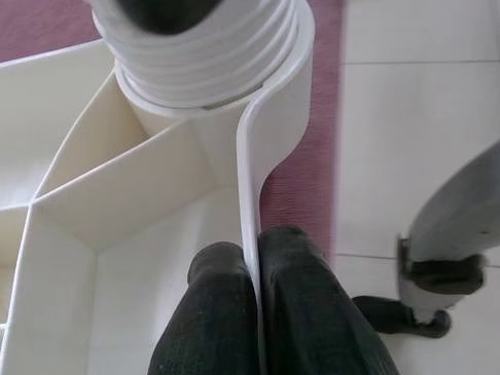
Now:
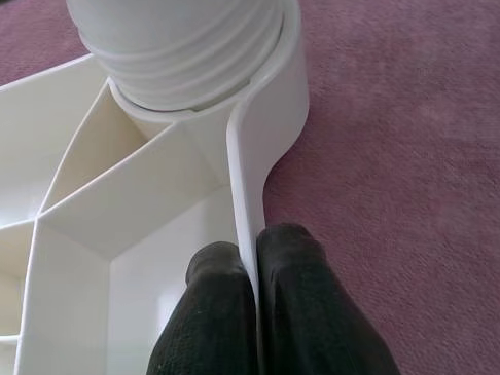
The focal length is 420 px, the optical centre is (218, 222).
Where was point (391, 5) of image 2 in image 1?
out of view
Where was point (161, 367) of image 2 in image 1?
on the gripper
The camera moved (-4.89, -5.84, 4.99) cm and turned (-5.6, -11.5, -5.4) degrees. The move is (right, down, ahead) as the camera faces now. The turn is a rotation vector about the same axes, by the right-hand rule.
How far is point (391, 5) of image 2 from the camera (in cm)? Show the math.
Match in image 1: out of view, so can't triangulate
Depth ≈ 15.8 cm
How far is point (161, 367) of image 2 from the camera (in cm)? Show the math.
Match in image 1: it moves with the camera, so can't triangulate
Depth ≈ 6.1 cm
